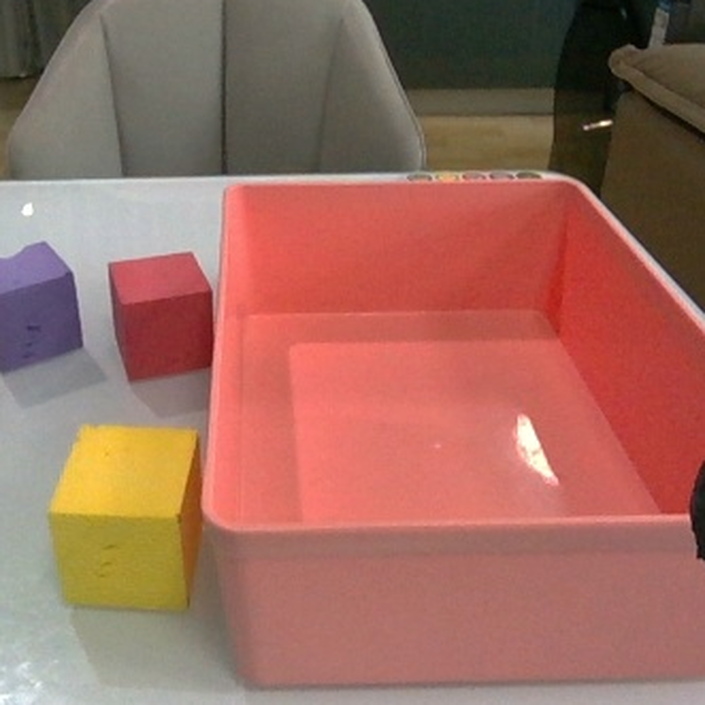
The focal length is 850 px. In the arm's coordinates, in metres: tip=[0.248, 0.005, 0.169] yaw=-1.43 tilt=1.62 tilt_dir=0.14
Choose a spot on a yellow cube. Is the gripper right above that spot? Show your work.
Yellow cube: at (126, 512)
Spot straight below the gripper: below the picture
Error right in the picture ≈ -0.061 m
Error up in the picture ≈ 0.208 m
Picture right, in the arm's axes = (cos(yaw), sin(yaw)) = (cos(-1.43), sin(-1.43)) = (0.140, -0.990)
Picture up, in the arm's axes = (-sin(yaw), cos(yaw)) = (0.990, 0.140)
Move = error right · picture right + error up · picture up = -0.061 · (0.140, -0.990) + 0.208 · (0.990, 0.140) = (0.197, 0.090) m
Target = tip + move = (0.248, 0.005) + (0.197, 0.090) = (0.445, 0.095) m
Length of the move = √(0.197² + 0.090²) = 0.217 m
Lined up (within 0.02 m)? 0.217 ≥ 0.02, so no
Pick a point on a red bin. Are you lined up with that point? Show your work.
Red bin: at (471, 599)
Spot straight below the gripper: below the picture
Error right in the picture ≈ 0.078 m
Error up in the picture ≈ 0.158 m
Picture right, in the arm's axes = (cos(yaw), sin(yaw)) = (cos(-1.43), sin(-1.43)) = (0.140, -0.990)
Picture up, in the arm's axes = (-sin(yaw), cos(yaw)) = (0.990, 0.140)
Move = error right · picture right + error up · picture up = 0.078 · (0.140, -0.990) + 0.158 · (0.990, 0.140) = (0.167, -0.055) m
Target = tip + move = (0.248, 0.005) + (0.167, -0.055) = (0.415, -0.050) m
Length of the move = √(0.167² + (-0.055)²) = 0.176 m
Lined up (within 0.02 m)? 0.176 ≥ 0.02, so no
